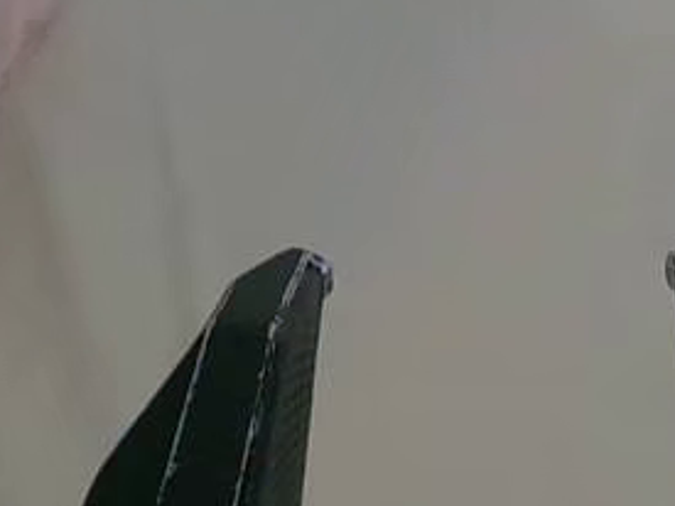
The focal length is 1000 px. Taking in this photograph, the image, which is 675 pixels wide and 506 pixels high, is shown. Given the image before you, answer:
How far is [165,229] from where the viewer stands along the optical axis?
0.439 metres

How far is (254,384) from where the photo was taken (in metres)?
0.084

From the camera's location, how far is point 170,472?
0.253 ft

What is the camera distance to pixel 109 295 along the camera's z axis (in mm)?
413

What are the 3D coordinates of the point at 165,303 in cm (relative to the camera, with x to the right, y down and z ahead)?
(-6.7, 1.9, 41.1)

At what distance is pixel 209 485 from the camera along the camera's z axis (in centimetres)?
7.6

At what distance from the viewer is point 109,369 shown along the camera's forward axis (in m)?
0.389

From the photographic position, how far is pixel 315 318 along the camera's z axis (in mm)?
102

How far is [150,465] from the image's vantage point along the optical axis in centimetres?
7.8

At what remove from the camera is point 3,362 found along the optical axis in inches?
15.44
